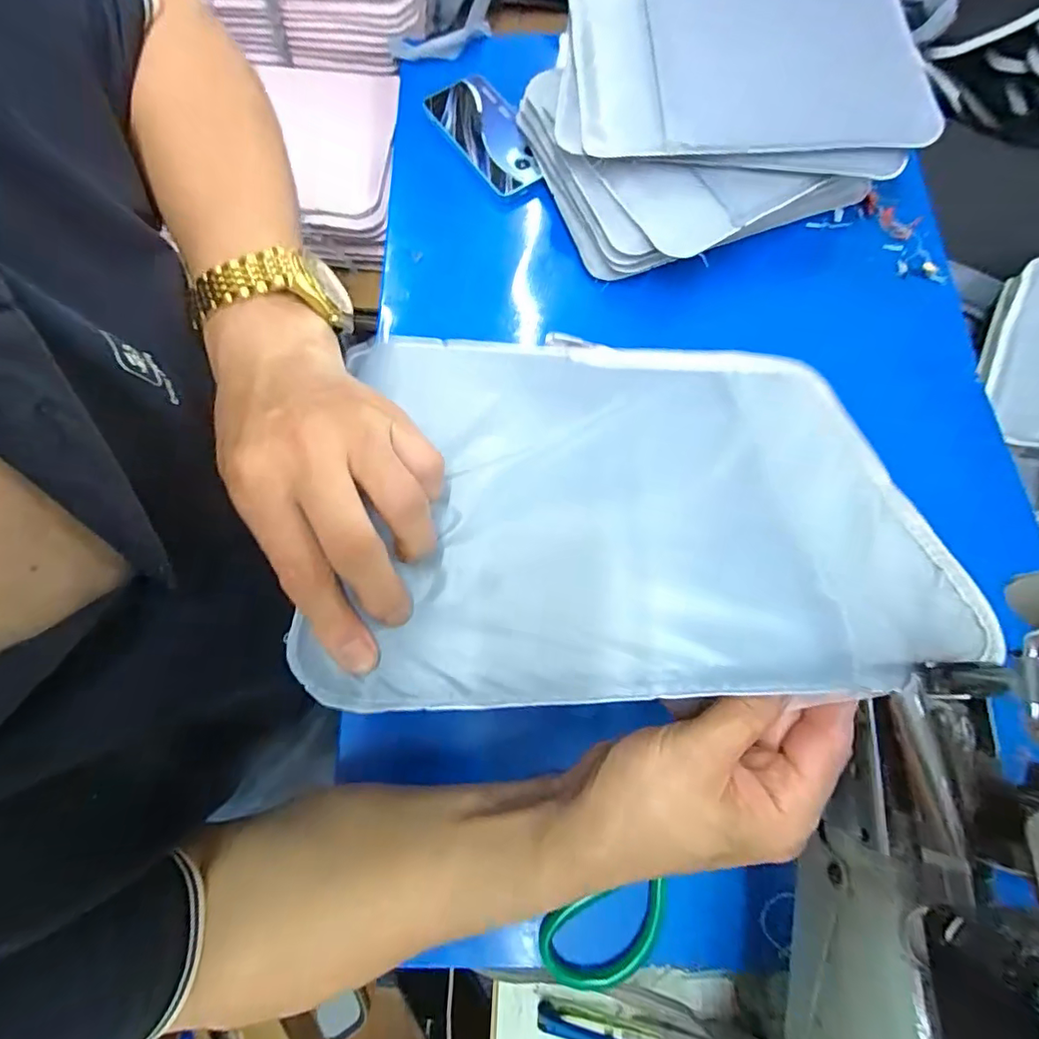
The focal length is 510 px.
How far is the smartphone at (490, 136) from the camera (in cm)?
54.5
